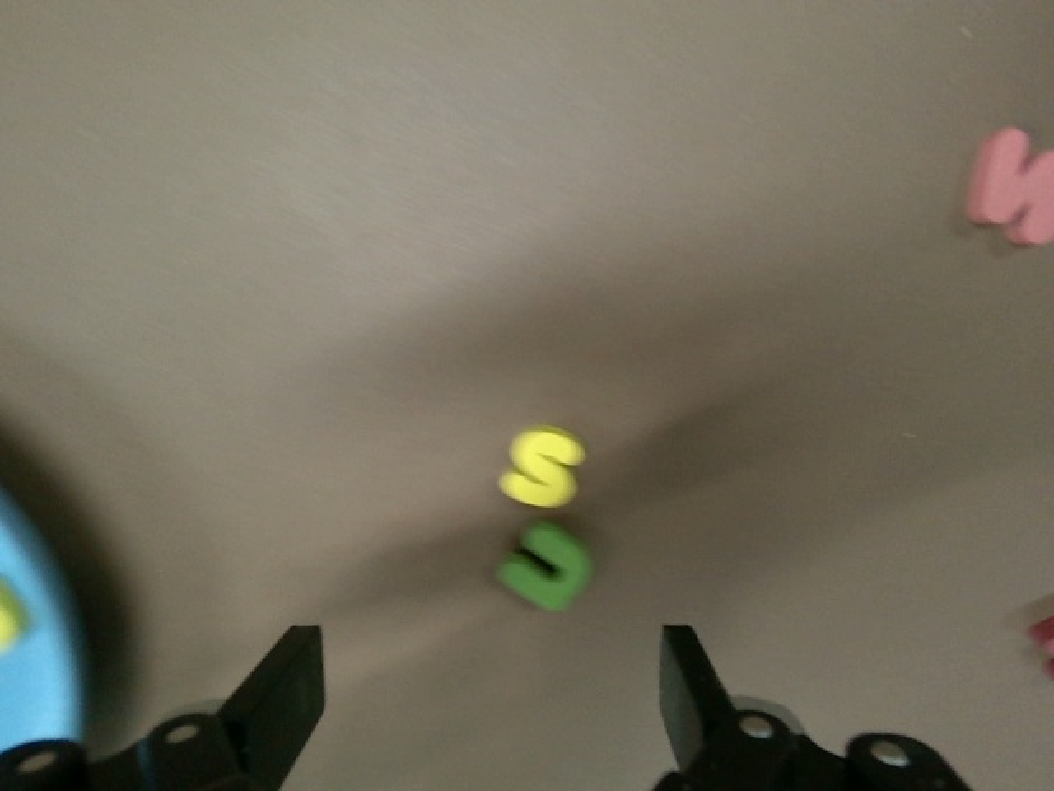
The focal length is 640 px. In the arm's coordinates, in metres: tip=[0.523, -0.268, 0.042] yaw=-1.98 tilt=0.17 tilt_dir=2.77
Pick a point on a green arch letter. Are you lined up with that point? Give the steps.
Green arch letter: pixel (547, 566)
Where the gripper would land: (499, 552)
Offset right in the image ≈ 0.015 m
Offset up in the image ≈ -0.004 m
Image right, in the arm's axes = (cos(yaw), sin(yaw)) = (cos(-1.98), sin(-1.98)) = (-0.398, -0.917)
Image up, in the arm's axes = (-sin(yaw), cos(yaw)) = (0.917, -0.398)
Move = offset right × image right + offset up × image up = 0.015 × (-0.398, -0.917) + (-0.004) × (0.917, -0.398) = (-0.010, -0.012) m
New position = tip + move = (0.523, -0.268) + (-0.010, -0.012) = (0.513, -0.280) m
Distance to move = √((-0.010)² + (-0.012)²) = 0.016 m
Lined up (within 0.02 m)? 0.016 < 0.02, so yes
